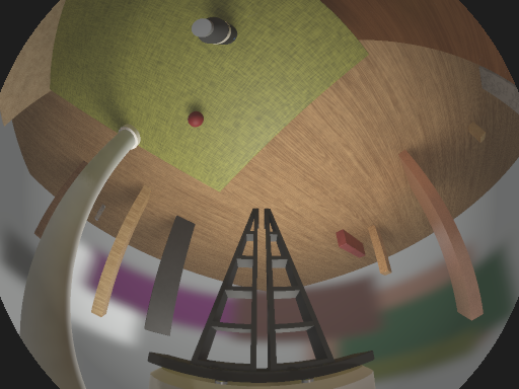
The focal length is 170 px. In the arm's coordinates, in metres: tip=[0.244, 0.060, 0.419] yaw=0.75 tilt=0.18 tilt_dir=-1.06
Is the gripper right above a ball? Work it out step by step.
Ball: at (196, 119)
Going straight down, the gripper lands at: (266, 98)
Gap right in the image ~ -0.173 m
Gap up in the image ~ -0.040 m
Image right, in the arm's axes = (cos(yaw), sin(yaw)) = (cos(0.75), sin(0.75)) = (0.732, 0.682)
Image up, in the arm's axes = (-sin(yaw), cos(yaw)) = (-0.682, 0.732)
Move = gap right * image right + gap up * image up = -0.173 * (0.732, 0.682) + (-0.040) * (-0.682, 0.732) = (-0.099, -0.147) m
Goal = tip + move = (0.244, 0.060) + (-0.099, -0.147) = (0.145, -0.087) m
Length of the move = sqrt((-0.099)**2 + (-0.147)**2) = 0.177 m
Lined up (within 0.02 m)? 0.177 >= 0.02, so no
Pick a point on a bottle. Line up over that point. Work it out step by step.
Bottle: at (217, 32)
Going straight down, the gripper lands at: (266, 98)
Gap right in the image ~ -0.078 m
Gap up in the image ~ 0.154 m
Image right, in the arm's axes = (cos(yaw), sin(yaw)) = (cos(0.75), sin(0.75)) = (0.732, 0.682)
Image up, in the arm's axes = (-sin(yaw), cos(yaw)) = (-0.682, 0.732)
Move = gap right * image right + gap up * image up = -0.078 * (0.732, 0.682) + 0.154 * (-0.682, 0.732) = (-0.162, 0.060) m
Goal = tip + move = (0.244, 0.060) + (-0.162, 0.060) = (0.082, 0.120) m
Length of the move = sqrt((-0.162)**2 + 0.060**2) = 0.173 m
Lined up before the move (within 0.02 m)? 0.173 >= 0.02, so no
